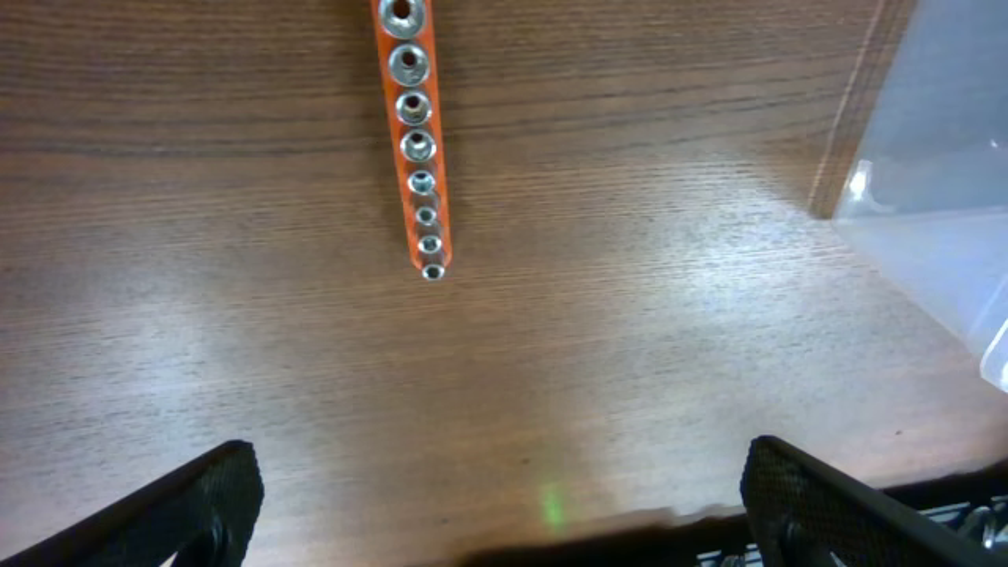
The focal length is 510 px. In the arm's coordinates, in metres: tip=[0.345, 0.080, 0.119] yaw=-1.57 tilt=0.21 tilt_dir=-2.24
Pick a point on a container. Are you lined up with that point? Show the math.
Container: at (922, 211)
Going straight down, the gripper lands at: (450, 199)
Error right in the image ≈ 0.236 m
Error up in the image ≈ -0.029 m
Image right, in the arm's axes = (cos(yaw), sin(yaw)) = (cos(-1.57), sin(-1.57)) = (0.001, -1.000)
Image up, in the arm's axes = (-sin(yaw), cos(yaw)) = (1.000, 0.001)
Move = error right * image right + error up * image up = 0.236 * (0.001, -1.000) + (-0.029) * (1.000, 0.001) = (-0.029, -0.236) m
Target = tip + move = (0.345, 0.080) + (-0.029, -0.236) = (0.316, -0.156) m
Length of the move = sqrt((-0.029)^2 + (-0.236)^2) = 0.238 m
Lined up (within 0.02 m)? 0.238 >= 0.02, so no
